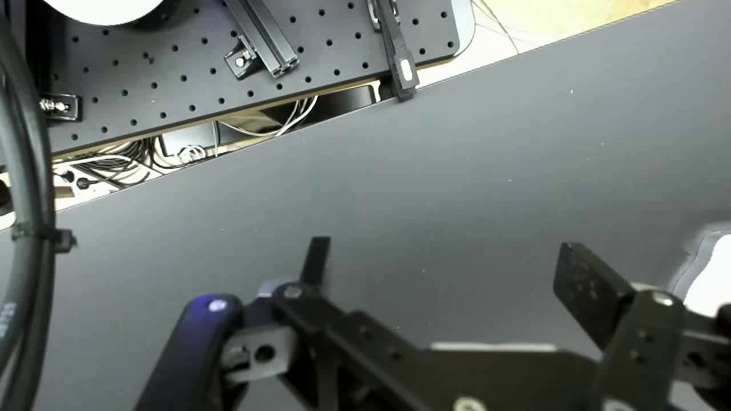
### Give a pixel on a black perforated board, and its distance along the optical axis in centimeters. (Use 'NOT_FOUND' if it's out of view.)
200,85, 43.3 cm

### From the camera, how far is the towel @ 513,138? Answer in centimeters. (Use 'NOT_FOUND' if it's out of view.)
NOT_FOUND

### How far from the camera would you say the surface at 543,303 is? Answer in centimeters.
around 47.4 cm

